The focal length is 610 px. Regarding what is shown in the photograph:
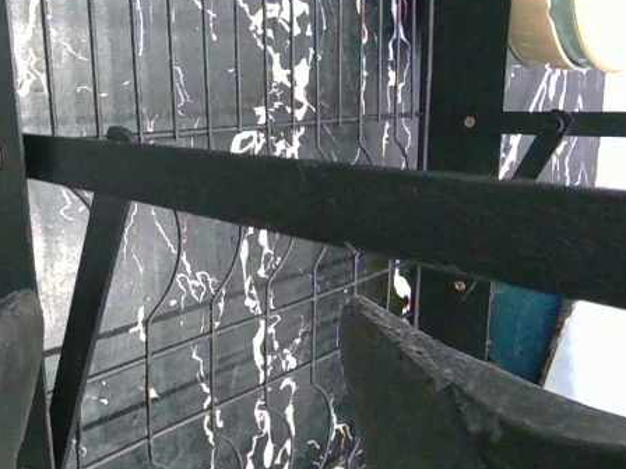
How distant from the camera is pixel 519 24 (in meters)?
0.347

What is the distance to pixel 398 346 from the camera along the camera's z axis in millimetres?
111

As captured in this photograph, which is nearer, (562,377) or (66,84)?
(66,84)

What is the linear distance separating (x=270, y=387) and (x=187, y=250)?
0.102 m

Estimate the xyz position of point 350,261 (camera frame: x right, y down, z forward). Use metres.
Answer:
(0.021, 0.016, 0.377)

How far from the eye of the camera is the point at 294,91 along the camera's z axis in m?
0.318

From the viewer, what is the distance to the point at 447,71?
36.4 cm

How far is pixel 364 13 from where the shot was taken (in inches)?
14.03

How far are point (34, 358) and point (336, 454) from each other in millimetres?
296

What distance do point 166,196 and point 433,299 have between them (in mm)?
307

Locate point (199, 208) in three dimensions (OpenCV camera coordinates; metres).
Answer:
(-0.020, -0.004, 0.103)

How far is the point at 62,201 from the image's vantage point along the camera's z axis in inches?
8.74

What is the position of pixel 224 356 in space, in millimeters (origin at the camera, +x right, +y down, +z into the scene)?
(-45, 62, 303)

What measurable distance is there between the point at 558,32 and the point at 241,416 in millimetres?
260

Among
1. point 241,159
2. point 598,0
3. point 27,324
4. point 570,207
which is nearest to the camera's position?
point 570,207

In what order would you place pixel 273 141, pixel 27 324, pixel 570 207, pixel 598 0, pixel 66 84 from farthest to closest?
pixel 598 0 > pixel 273 141 > pixel 66 84 > pixel 27 324 > pixel 570 207

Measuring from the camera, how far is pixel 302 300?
34.6 cm

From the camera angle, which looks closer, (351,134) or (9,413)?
(9,413)

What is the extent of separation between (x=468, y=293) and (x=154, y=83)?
0.744ft

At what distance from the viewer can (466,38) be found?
0.355 metres

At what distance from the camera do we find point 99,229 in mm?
131

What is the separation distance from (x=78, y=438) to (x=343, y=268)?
7.36 inches

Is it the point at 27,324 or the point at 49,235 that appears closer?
the point at 27,324
